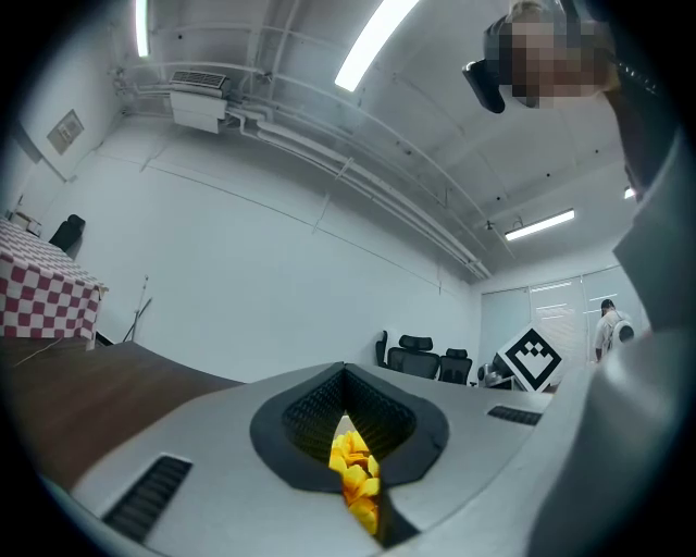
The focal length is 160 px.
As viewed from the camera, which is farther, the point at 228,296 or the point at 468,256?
the point at 468,256

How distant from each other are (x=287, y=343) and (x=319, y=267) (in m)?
0.873

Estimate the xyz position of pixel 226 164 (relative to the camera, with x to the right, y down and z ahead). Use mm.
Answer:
(-1468, -1377, 1498)

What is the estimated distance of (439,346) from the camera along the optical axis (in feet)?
7.958

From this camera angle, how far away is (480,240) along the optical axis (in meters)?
3.073

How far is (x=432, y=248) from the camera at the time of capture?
9.460 feet

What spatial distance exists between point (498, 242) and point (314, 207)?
3.965 m

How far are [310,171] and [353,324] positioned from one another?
2.103m

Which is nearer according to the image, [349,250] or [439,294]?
[349,250]

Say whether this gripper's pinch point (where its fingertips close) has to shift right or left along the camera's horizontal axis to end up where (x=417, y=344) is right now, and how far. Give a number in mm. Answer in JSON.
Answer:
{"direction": "right", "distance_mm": 706}

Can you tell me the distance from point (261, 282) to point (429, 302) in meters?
2.433

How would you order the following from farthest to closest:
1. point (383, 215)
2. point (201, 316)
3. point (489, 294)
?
1. point (489, 294)
2. point (383, 215)
3. point (201, 316)

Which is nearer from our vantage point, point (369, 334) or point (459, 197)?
point (369, 334)

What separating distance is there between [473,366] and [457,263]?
2187mm

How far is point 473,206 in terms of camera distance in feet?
8.474

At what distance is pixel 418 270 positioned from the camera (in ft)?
8.363

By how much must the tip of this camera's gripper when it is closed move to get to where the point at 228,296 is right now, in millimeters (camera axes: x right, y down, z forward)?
(-1121, 127, 1237)

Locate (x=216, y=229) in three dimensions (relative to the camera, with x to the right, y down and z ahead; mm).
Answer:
(-1331, -496, 1385)

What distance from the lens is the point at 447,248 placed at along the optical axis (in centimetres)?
249.8

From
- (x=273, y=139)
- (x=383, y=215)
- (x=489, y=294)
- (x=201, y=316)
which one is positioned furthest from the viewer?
(x=489, y=294)

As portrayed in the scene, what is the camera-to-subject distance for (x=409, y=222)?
218.6 centimetres

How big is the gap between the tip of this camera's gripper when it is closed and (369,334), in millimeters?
1938

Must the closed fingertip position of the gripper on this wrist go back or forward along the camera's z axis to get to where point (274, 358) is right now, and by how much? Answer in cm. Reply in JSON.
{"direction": "forward", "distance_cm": 131.0}

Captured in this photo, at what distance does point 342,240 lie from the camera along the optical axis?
2014mm

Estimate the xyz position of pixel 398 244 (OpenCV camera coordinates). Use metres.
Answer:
(0.802, -0.519, 2.465)

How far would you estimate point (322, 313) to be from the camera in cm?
172.5

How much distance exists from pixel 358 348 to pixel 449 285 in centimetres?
226.7
